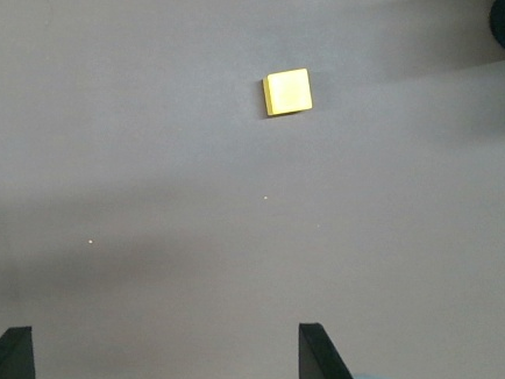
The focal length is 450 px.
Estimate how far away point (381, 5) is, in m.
0.584
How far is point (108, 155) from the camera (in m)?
0.603
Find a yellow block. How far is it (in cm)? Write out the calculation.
Pixel: (287, 88)
Edge pixels: (266, 95), (308, 89)
Apparent size = sqrt((308 - 266)**2 + (95 - 89)**2) = 42 px
True size ~ 5.2 cm
Distance = focal length * true size / apparent size = 450 * 5.2 / 42 = 55.7 cm
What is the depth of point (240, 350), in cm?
62.5
